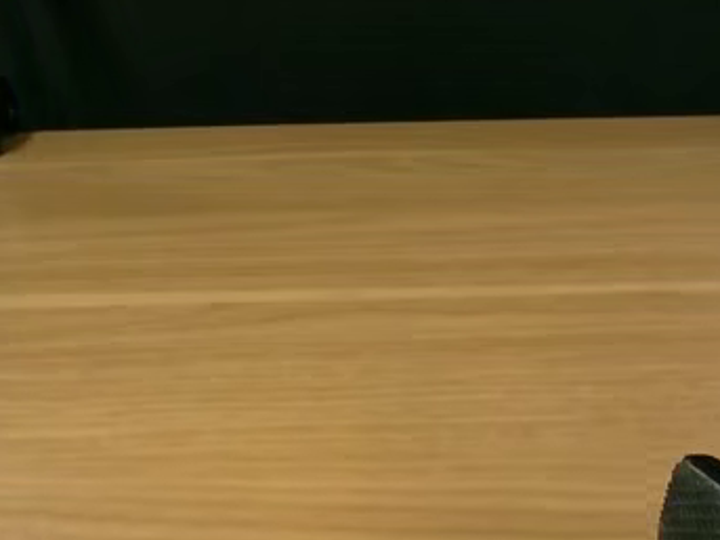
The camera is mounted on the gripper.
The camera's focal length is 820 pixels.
Input: Let me know whether the spot at pixel (288, 295) is farther from the camera than 84 centimeters. Yes or no?
Output: no
Input: Distance of the spot at pixel (30, 59) from the lens, in cm?
Output: 66.5 centimeters
Input: What's the range from the camera to the spot at pixel (414, 196), in cm?
Output: 52.3 centimeters
Input: Is it the spot at pixel (101, 423) or the spot at pixel (670, 38) that's closer to the camera?
Output: the spot at pixel (101, 423)
Input: Please give distance of the spot at pixel (485, 80) from the spot at pixel (414, 196). (Unit: cm)
Output: 22.4 centimeters
